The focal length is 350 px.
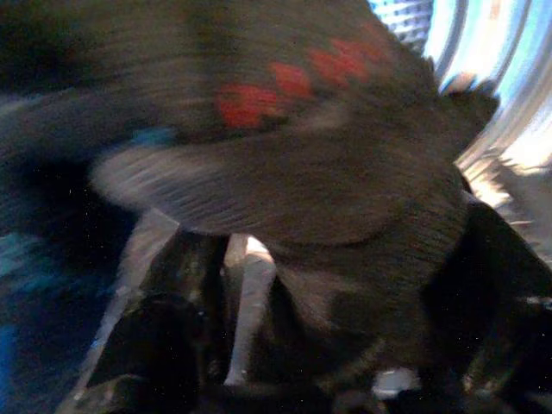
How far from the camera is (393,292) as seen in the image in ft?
0.21

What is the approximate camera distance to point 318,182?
53 mm

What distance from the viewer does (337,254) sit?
0.06 m

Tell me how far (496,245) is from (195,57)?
0.06m

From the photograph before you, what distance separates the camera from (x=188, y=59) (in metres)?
0.05

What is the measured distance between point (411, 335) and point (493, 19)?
18.35 inches

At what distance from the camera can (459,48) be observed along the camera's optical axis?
429mm

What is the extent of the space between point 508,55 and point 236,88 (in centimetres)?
47.8

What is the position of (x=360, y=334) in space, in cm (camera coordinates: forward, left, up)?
(7.0, -1.7, -2.7)

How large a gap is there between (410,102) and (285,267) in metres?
0.04

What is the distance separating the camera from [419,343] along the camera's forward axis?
0.224ft

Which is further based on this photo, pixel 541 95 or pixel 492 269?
pixel 541 95

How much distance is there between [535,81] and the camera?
39.9 cm

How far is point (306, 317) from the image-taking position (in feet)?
0.24

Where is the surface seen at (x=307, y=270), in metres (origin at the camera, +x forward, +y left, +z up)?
(0.061, -0.006, -0.012)

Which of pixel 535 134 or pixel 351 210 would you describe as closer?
pixel 351 210

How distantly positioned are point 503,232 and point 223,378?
61mm

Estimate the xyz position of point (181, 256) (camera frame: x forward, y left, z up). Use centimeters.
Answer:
(6.5, 1.8, -1.0)

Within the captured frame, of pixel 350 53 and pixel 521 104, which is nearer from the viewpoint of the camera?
pixel 350 53

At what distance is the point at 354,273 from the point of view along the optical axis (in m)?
0.06

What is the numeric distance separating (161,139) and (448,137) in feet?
0.16
